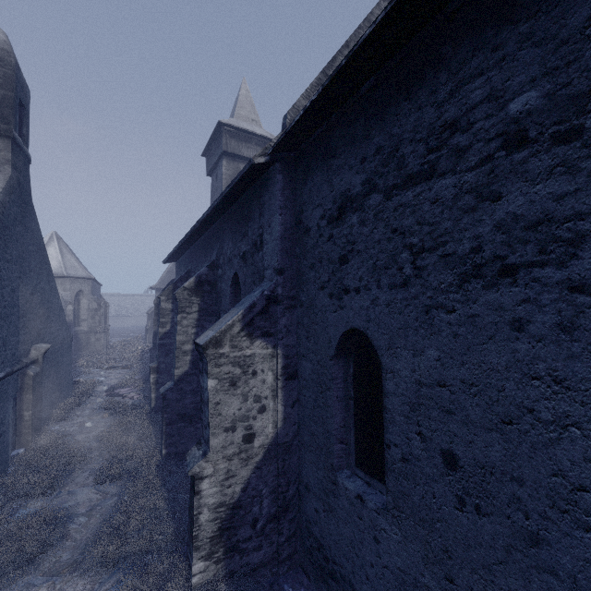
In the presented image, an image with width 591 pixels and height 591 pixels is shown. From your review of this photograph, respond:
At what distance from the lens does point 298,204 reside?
208 inches

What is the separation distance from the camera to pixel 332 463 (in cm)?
433

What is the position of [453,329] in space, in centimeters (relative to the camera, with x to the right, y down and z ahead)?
(146, 31, 273)

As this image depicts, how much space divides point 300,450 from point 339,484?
3.60 ft

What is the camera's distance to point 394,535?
3.32 metres

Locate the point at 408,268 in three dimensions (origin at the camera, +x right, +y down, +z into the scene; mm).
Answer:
(1217, -293, 3180)

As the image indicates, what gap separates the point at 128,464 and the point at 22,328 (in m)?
5.60

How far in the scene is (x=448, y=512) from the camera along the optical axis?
109 inches

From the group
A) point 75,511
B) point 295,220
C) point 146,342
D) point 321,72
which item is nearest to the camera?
point 295,220

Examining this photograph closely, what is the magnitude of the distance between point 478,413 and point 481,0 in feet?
11.6

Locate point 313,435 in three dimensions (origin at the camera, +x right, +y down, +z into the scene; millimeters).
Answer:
(292, 2269, 4793)

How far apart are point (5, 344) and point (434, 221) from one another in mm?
10521

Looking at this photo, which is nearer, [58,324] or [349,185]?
[349,185]

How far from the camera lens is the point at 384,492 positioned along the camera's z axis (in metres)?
3.72

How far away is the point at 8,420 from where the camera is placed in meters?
8.27

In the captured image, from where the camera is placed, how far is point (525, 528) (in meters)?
2.22

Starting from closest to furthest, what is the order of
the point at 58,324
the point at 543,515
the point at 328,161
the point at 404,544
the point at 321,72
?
the point at 543,515, the point at 404,544, the point at 328,161, the point at 321,72, the point at 58,324

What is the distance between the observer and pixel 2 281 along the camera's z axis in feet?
24.9

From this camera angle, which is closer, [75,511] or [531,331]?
[531,331]

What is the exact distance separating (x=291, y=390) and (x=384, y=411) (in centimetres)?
210

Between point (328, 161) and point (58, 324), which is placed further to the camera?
point (58, 324)

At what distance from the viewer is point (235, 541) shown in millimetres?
4680

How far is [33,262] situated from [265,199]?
966cm
